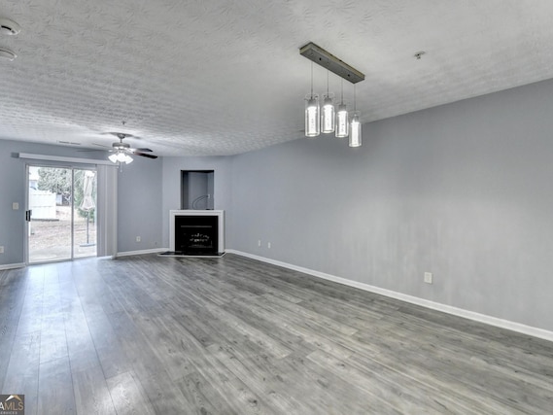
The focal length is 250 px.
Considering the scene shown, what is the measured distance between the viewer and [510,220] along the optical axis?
2802 millimetres

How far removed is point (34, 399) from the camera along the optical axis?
1.71 m

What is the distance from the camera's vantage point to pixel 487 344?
97.4 inches

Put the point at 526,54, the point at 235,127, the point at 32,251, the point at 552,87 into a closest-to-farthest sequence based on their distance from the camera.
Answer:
the point at 526,54, the point at 552,87, the point at 235,127, the point at 32,251

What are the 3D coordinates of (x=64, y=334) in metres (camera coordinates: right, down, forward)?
(-2.18, 1.31, 2.58)

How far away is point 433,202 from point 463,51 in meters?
1.80

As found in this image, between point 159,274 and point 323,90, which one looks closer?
point 323,90

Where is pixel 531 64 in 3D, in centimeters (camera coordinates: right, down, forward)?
(229, -129, 230)

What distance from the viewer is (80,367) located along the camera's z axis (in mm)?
2063

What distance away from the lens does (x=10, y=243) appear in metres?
5.04

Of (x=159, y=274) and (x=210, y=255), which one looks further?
(x=210, y=255)

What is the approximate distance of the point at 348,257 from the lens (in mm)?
4216

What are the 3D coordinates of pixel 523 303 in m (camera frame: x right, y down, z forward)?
(2.63, 1.03, 2.72)

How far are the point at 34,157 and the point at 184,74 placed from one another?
4.86 metres

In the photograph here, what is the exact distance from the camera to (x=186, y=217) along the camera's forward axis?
6.80 m

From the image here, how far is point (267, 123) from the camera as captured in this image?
408cm

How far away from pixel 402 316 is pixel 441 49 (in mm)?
2803

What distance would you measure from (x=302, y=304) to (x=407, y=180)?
7.37ft

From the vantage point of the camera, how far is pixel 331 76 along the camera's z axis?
2512 millimetres

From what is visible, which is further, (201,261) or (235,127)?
(201,261)

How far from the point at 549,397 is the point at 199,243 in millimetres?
6440

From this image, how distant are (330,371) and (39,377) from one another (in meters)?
2.28

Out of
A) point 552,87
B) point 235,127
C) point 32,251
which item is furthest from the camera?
point 32,251
